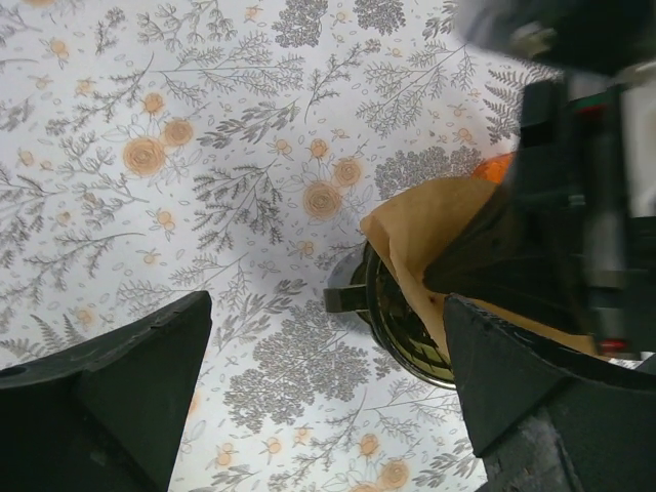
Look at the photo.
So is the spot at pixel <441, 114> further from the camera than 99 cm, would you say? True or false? False.
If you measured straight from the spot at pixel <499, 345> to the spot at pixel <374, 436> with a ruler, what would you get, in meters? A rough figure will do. Approximately 0.34 m.
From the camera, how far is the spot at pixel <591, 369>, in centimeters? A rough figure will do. Roughly 8 cm from the viewpoint.
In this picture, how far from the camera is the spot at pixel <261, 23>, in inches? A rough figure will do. About 17 in.
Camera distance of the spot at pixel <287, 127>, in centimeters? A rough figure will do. 42 cm, roughly.
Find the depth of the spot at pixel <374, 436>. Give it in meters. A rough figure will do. The spot at pixel <374, 436> sits about 0.40 m away.
